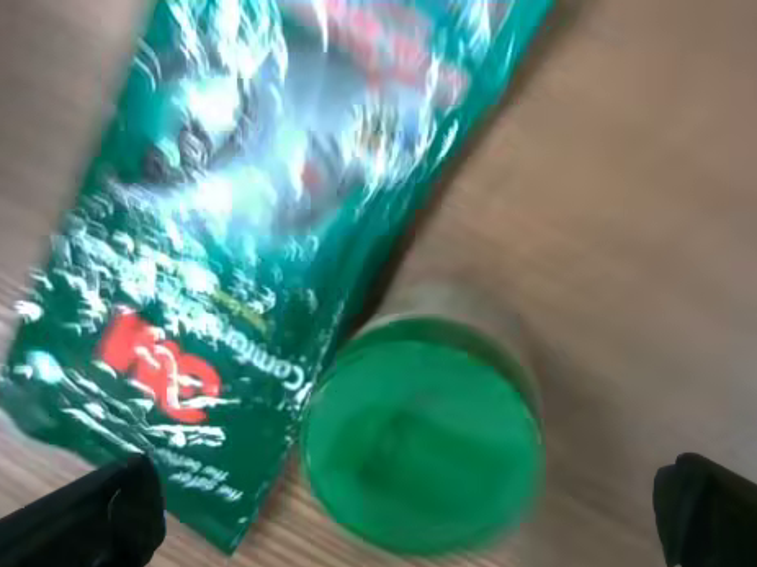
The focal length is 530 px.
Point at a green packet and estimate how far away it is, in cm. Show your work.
Location: (304, 103)
Edges: (114, 116), (375, 269)
Size in the image = sqrt((375 - 114)^2 + (269 - 116)^2) = 303 px
True size: about 11.9 cm
Depth = focal length * true size / size in the image = 530 * 11.9 / 303 = 20.8 cm
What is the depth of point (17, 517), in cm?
6.9
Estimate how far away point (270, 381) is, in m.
0.216
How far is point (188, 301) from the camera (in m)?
0.213
